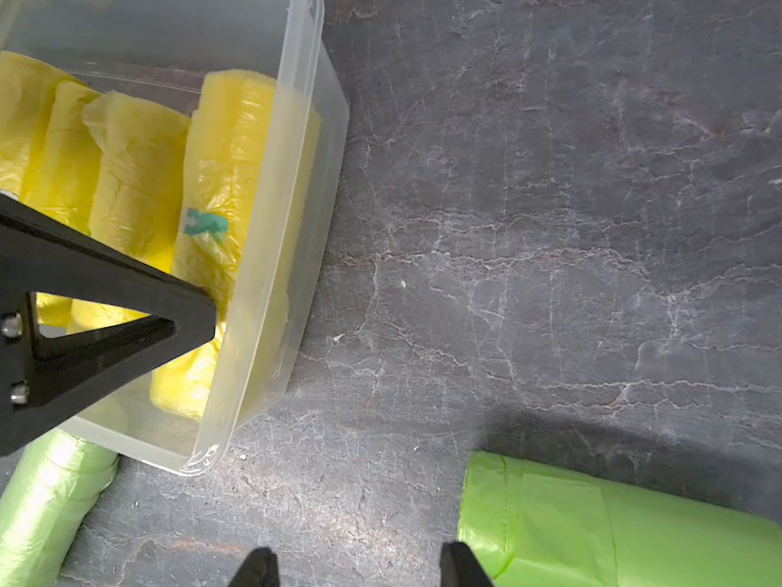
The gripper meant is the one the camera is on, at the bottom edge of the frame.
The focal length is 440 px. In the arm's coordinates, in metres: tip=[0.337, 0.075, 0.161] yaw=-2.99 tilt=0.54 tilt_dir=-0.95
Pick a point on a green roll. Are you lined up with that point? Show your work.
Green roll: at (577, 542)
Where the gripper would land: (431, 433)
Error right in the image ≈ 0.065 m
Error up in the image ≈ -0.030 m
Image right, in the arm's axes = (cos(yaw), sin(yaw)) = (cos(-2.99), sin(-2.99)) = (-0.989, -0.151)
Image up, in the arm's axes = (-sin(yaw), cos(yaw)) = (0.151, -0.989)
Move = error right × image right + error up × image up = 0.065 × (-0.989, -0.151) + (-0.030) × (0.151, -0.989) = (-0.069, 0.020) m
Goal = tip + move = (0.337, 0.075) + (-0.069, 0.020) = (0.268, 0.095) m
Length of the move = √((-0.069)² + 0.020²) = 0.072 m
Lined up (within 0.02 m)? 0.072 ≥ 0.02, so no
